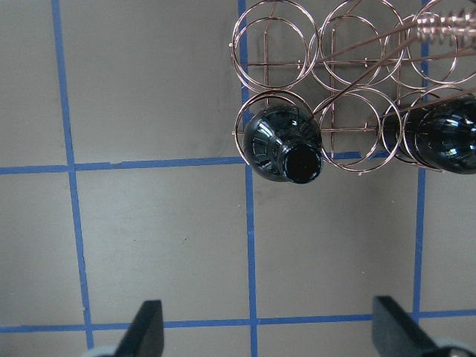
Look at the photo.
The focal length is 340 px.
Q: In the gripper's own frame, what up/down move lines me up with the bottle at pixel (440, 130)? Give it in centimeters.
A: Move the gripper 8.8 centimeters up.
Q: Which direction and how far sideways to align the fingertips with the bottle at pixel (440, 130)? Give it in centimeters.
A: It comes to 17.0 centimeters to the right.
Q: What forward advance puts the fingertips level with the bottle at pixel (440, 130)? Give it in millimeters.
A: About 159 millimeters, forward only.
